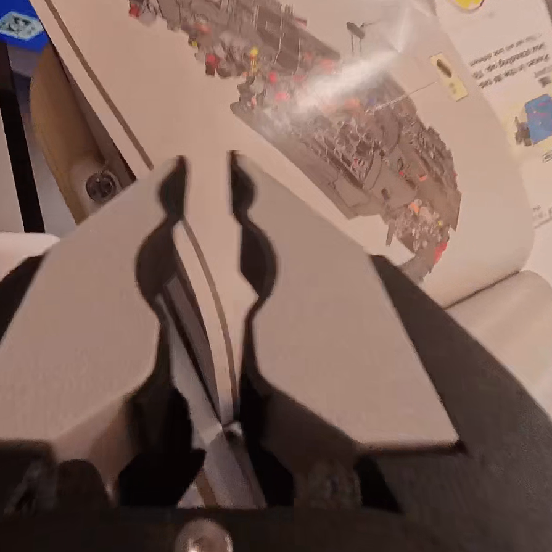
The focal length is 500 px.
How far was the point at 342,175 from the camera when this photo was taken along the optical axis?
215 millimetres

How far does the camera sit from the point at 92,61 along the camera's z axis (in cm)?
17.4

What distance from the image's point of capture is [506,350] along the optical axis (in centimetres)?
25.9

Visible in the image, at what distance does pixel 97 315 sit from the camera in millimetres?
79

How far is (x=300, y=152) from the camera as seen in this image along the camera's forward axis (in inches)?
8.20

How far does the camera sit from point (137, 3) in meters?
0.186

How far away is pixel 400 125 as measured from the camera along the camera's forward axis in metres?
0.235

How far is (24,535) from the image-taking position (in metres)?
0.052
